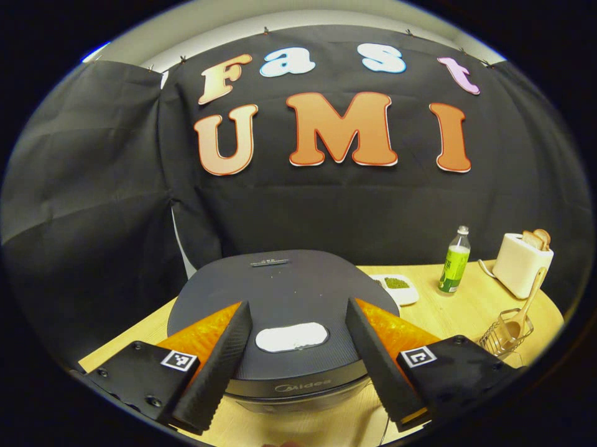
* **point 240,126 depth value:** 0.653m.
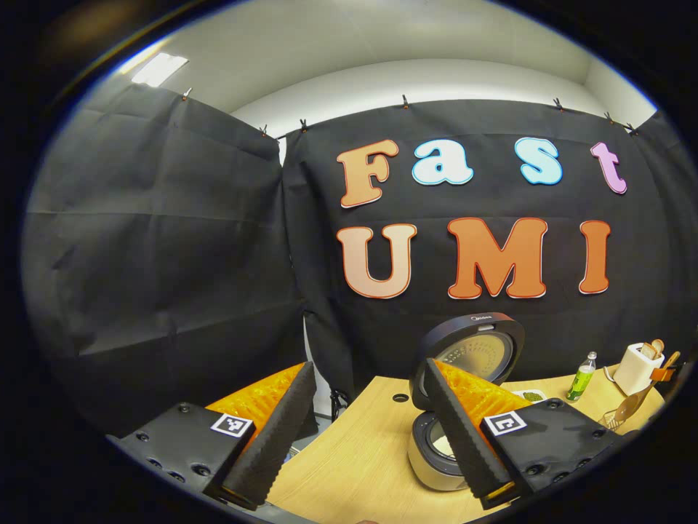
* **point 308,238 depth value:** 1.076m.
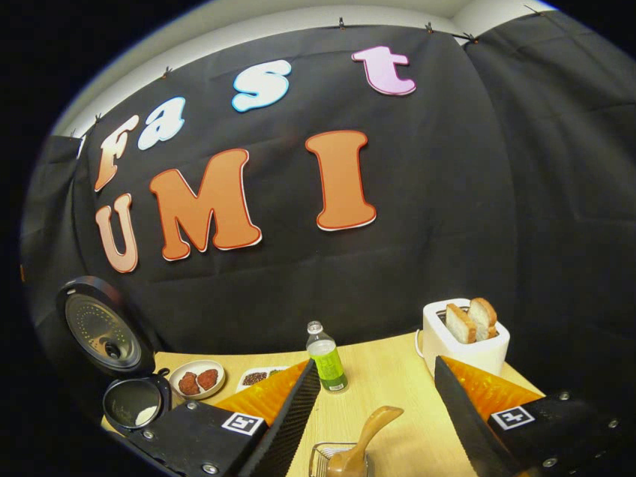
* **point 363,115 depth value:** 0.593m.
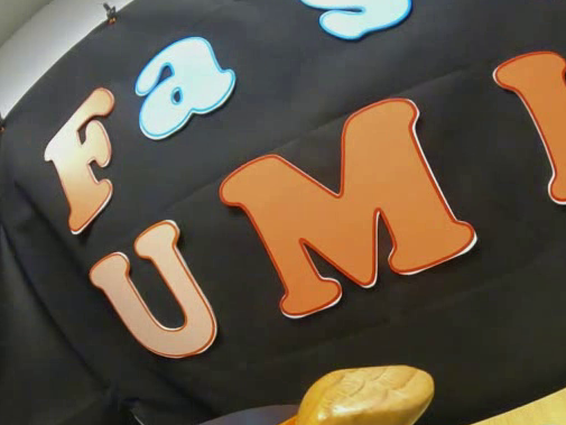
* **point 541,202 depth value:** 0.484m.
